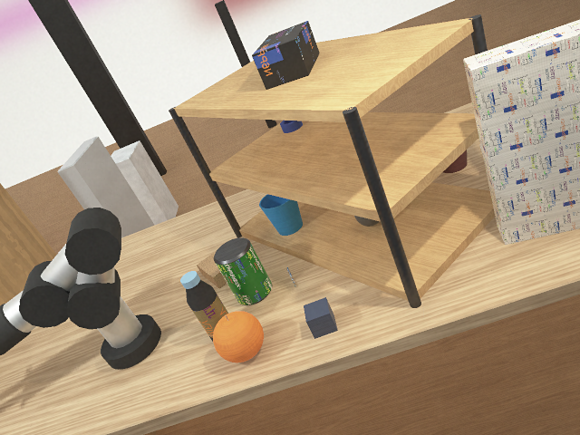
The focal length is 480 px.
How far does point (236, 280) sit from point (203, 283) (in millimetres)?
74

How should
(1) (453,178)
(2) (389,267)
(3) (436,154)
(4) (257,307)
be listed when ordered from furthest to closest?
(1) (453,178) → (4) (257,307) → (2) (389,267) → (3) (436,154)

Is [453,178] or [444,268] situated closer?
[444,268]

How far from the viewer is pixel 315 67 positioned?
811 mm

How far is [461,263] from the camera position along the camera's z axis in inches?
30.50

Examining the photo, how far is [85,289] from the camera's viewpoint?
80.0 cm

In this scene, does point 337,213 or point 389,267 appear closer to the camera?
point 389,267

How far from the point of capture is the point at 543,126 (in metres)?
0.66

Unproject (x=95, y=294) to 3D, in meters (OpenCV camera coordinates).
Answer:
(-0.329, 0.130, 0.808)

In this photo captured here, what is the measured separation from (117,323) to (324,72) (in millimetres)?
567

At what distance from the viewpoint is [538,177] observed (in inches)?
27.54

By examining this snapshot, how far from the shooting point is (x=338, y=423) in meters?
1.35

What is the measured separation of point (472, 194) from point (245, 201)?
23.71 inches

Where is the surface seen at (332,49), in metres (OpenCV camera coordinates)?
(0.077, -0.308, 0.874)

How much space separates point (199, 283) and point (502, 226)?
0.50 meters

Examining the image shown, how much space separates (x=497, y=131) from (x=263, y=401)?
1.17 metres

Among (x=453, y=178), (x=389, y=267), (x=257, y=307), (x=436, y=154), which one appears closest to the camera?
(x=436, y=154)

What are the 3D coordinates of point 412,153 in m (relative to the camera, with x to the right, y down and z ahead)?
(0.197, -0.103, 0.768)

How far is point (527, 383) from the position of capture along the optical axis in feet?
4.06

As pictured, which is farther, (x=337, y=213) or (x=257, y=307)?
(x=337, y=213)

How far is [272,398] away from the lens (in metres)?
1.52

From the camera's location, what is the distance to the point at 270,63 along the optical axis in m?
0.79

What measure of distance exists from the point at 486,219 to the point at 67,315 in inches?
29.52
